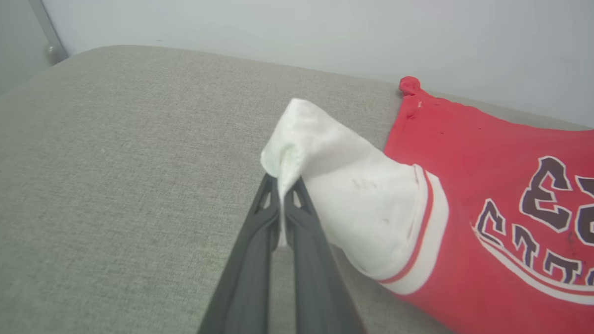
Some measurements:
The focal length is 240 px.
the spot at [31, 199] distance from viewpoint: 0.171 m
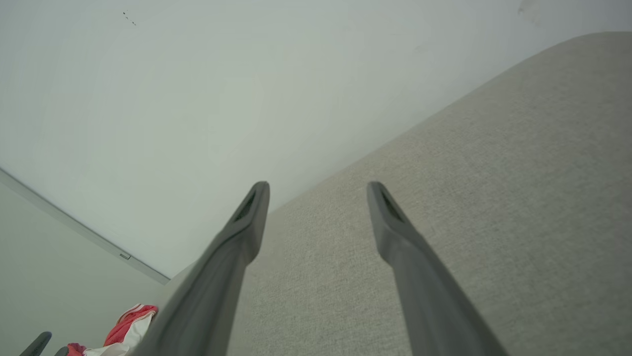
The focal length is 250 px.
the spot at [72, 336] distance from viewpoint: 0.714 m
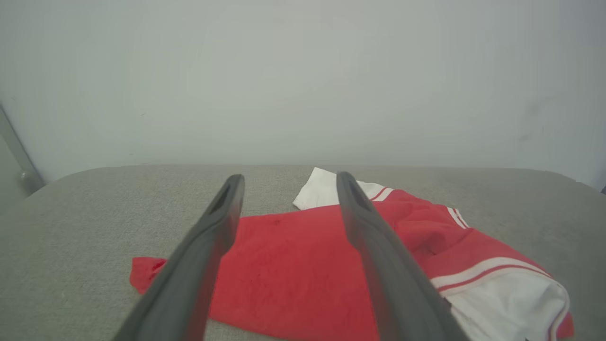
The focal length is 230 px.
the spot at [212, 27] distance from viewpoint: 0.476 m
